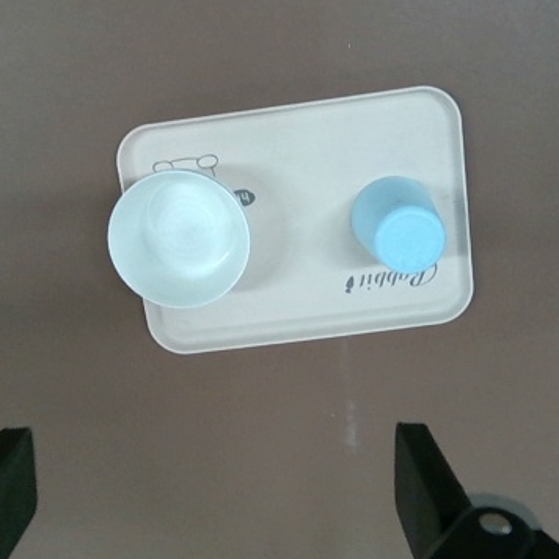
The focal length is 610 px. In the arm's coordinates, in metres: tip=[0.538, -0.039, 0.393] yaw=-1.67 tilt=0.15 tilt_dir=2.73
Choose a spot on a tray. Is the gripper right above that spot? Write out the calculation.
Tray: at (294, 164)
Going straight down, the gripper lands at: (265, 173)
Error right in the image ≈ 0.026 m
Error up in the image ≈ 0.008 m
Image right, in the arm's axes = (cos(yaw), sin(yaw)) = (cos(-1.67), sin(-1.67)) = (-0.099, -0.995)
Image up, in the arm's axes = (-sin(yaw), cos(yaw)) = (0.995, -0.099)
Move = error right × image right + error up × image up = 0.026 × (-0.099, -0.995) + 0.008 × (0.995, -0.099) = (0.005, -0.027) m
Target = tip + move = (0.538, -0.039) + (0.005, -0.027) = (0.543, -0.066) m
Distance to move = √(0.005² + (-0.027)²) = 0.027 m
Lined up (within 0.02 m)? 0.027 ≥ 0.02, so no
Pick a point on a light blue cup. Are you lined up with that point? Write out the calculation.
Light blue cup: at (396, 219)
Going straight down, the gripper lands at: (265, 173)
Error right in the image ≈ 0.102 m
Error up in the image ≈ -0.020 m
Image right, in the arm's axes = (cos(yaw), sin(yaw)) = (cos(-1.67), sin(-1.67)) = (-0.099, -0.995)
Image up, in the arm's axes = (-sin(yaw), cos(yaw)) = (0.995, -0.099)
Move = error right × image right + error up × image up = 0.102 × (-0.099, -0.995) + (-0.020) × (0.995, -0.099) = (-0.030, -0.100) m
Target = tip + move = (0.538, -0.039) + (-0.030, -0.100) = (0.508, -0.139) m
Distance to move = √((-0.030)² + (-0.100)²) = 0.104 m
Lined up (within 0.02 m)? 0.104 ≥ 0.02, so no
